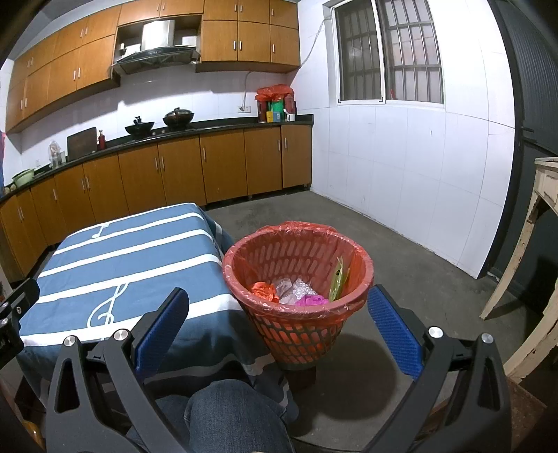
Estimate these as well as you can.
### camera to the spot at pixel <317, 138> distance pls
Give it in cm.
209.2 cm

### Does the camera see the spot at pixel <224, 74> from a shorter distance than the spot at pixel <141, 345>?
no

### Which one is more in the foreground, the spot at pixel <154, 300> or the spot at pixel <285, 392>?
the spot at pixel <154, 300>

